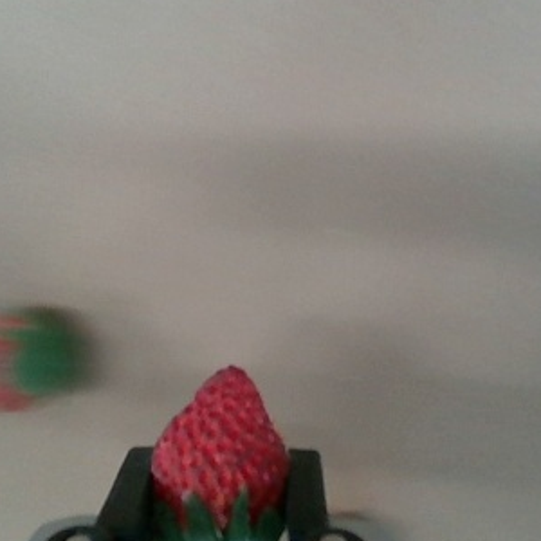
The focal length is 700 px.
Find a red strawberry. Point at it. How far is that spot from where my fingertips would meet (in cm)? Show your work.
Where the fingertips would meet: at (227, 491), depth ≈ 16.4 cm
Red strawberry: at (220, 466), depth ≈ 14.0 cm
Forward = object depth - fingertip depth = 14.0 - 16.4 = -2.4 cm
Right of the fingertips ≈ 0.0 cm
Down from the fingertips ≈ -1.4 cm
Straight-line distance = √(forward² + right² + down²) = √((-2.4)² + 0.0² + (-1.4)²) = 2.8 cm
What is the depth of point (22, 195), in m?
0.219
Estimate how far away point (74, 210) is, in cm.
22.0
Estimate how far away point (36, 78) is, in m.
0.208
